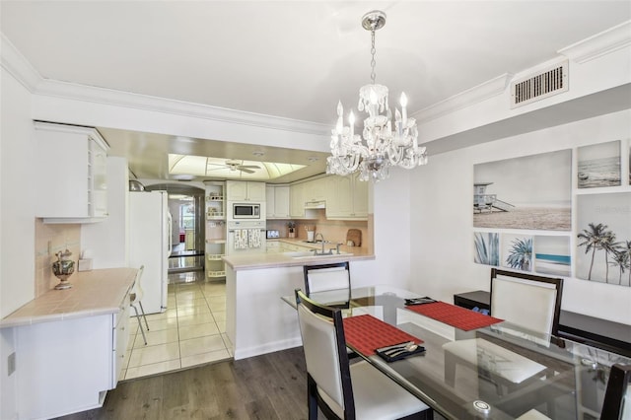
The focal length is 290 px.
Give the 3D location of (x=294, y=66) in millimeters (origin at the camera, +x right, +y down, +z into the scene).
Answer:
(-147, -997, 2049)

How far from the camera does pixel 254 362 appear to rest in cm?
298

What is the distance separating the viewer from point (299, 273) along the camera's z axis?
3.39 meters

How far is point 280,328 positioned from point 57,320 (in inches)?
76.6

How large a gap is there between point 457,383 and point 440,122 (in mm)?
2337

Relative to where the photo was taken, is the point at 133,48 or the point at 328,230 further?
the point at 328,230

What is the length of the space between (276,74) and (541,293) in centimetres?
240

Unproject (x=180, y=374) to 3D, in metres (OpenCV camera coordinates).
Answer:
(-1.25, 1.53, 2.74)

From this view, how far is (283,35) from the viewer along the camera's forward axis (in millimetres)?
1699

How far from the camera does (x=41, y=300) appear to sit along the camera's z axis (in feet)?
7.40

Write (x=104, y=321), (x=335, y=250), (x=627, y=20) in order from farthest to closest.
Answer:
(x=335, y=250)
(x=104, y=321)
(x=627, y=20)

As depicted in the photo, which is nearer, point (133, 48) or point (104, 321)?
point (133, 48)

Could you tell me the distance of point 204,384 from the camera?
258cm

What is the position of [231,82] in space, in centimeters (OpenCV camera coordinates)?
(-65, -99, 228)

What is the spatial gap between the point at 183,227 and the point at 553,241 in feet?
24.3

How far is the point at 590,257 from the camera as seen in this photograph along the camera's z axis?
224cm

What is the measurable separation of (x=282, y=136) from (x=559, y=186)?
2.55m

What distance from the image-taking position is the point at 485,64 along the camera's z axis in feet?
6.77

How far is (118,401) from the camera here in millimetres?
2324

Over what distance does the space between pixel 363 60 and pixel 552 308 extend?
80.7 inches

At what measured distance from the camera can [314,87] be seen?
7.75 feet

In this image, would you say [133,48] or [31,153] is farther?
[31,153]

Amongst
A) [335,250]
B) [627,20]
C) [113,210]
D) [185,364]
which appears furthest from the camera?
[335,250]
